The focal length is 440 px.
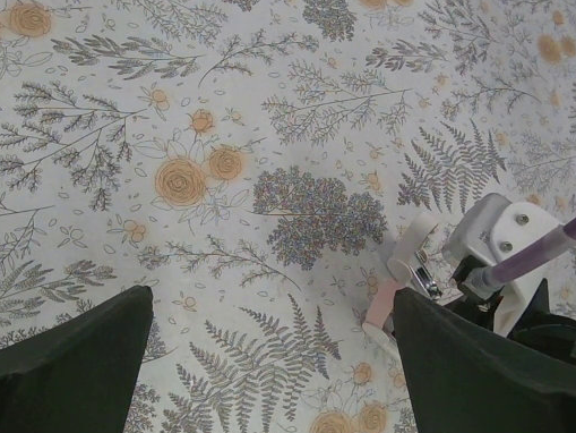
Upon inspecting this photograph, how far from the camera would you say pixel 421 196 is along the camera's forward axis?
0.435m

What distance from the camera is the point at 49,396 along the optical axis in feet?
0.269

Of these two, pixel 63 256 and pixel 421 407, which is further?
pixel 63 256

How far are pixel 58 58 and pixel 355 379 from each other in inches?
13.62

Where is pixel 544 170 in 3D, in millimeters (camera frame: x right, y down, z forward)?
(298, -53, 513)

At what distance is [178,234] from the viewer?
336 mm

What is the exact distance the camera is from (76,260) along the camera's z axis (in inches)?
12.01

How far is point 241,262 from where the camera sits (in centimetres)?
35.1

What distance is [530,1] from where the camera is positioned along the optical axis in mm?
564

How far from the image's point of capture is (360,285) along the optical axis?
0.389 m

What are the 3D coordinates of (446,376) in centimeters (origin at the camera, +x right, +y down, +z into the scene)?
(3.7, 3.8, 10.1)

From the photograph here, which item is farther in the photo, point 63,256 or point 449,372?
point 63,256

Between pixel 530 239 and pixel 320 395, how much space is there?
210 millimetres

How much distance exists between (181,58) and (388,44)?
0.707ft

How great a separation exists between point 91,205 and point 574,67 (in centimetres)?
59.9

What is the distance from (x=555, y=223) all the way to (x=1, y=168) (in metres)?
0.346

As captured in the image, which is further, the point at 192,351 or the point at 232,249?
the point at 232,249

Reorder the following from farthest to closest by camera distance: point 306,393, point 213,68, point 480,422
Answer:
point 213,68 > point 306,393 > point 480,422

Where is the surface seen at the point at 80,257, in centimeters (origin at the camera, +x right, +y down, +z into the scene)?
(-14.6, 2.9, 30.7)

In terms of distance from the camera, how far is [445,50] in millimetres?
488

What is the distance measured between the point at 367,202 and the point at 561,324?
0.190 m

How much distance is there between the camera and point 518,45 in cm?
53.9

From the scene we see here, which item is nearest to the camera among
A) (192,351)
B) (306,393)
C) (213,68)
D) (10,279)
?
(10,279)
